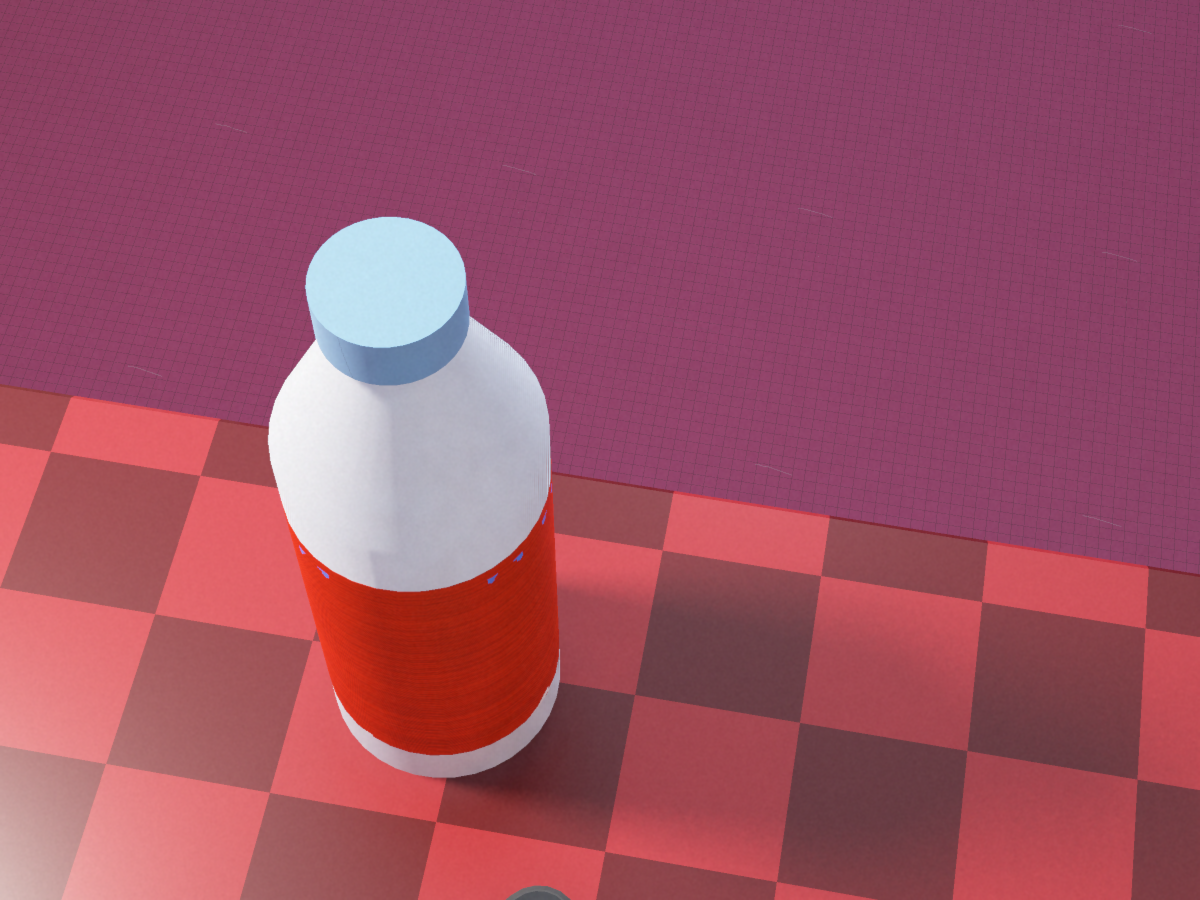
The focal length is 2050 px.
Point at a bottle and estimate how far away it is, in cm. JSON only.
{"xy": [420, 505], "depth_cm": 40.8}
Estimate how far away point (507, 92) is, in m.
1.797
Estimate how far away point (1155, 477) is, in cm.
159.6
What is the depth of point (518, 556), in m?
0.438
